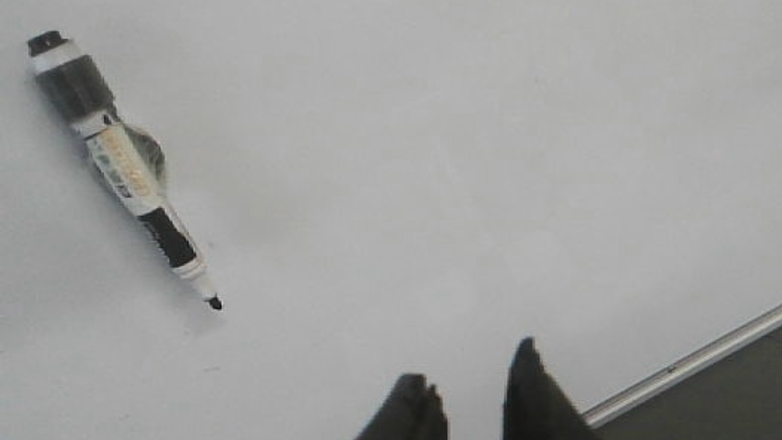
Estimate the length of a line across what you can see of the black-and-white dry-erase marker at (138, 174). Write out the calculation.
Actual span: about 12.8 cm
Edge pixels: (43, 33), (216, 291)
Apparent span = sqrt((216 - 43)^2 + (291 - 33)^2) = 311 px
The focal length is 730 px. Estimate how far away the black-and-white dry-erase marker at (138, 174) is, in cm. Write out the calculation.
Depth = focal length * actual span / apparent span = 730 * 12.8 / 311 = 30.0 cm
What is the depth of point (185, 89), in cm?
33.0
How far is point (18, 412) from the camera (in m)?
0.35
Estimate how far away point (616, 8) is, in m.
0.39
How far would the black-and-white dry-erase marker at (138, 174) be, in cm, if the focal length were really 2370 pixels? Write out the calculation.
Depth = focal length * actual span / apparent span = 2370 * 12.8 / 311 = 97.5 cm
